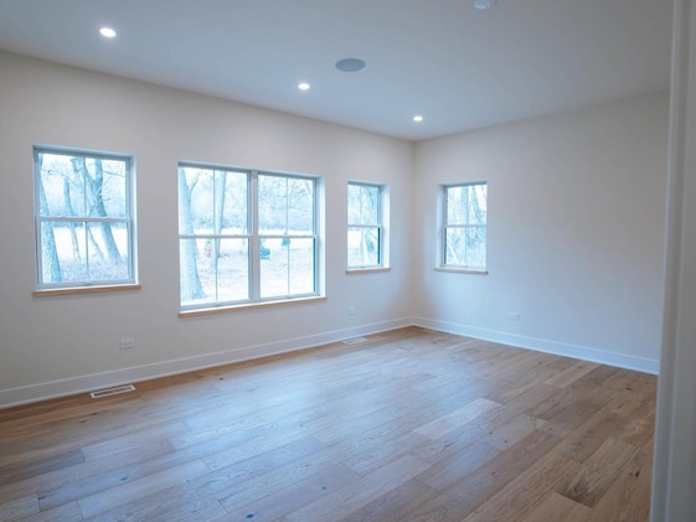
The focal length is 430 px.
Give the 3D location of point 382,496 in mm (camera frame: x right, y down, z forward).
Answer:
(181, 1238, 2251)

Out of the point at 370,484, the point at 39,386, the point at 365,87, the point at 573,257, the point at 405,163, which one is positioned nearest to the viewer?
the point at 370,484

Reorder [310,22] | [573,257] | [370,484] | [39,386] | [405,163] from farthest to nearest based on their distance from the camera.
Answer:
[405,163] → [573,257] → [39,386] → [310,22] → [370,484]

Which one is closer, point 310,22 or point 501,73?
point 310,22

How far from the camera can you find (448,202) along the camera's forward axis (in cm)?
606

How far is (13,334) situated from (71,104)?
1.89m

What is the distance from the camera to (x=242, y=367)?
14.1 feet

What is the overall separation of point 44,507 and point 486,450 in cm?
249

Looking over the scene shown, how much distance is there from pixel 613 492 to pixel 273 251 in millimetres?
3697

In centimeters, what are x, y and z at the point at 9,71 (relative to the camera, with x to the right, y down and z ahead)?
(-258, -144, 319)

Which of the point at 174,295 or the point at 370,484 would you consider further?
the point at 174,295

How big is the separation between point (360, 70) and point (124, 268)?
108 inches

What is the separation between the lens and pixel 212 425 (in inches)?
119

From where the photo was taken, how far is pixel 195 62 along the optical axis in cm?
342

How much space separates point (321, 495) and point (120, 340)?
2.47 metres

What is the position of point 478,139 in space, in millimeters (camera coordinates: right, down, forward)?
(1660, -1554, 5509)

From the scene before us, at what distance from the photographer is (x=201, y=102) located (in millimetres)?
4164

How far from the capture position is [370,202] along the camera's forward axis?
5.99m

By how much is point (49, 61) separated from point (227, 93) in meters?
1.45

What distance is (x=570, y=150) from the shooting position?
4.73 metres

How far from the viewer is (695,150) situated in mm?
402

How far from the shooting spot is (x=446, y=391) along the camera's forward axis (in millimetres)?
3724
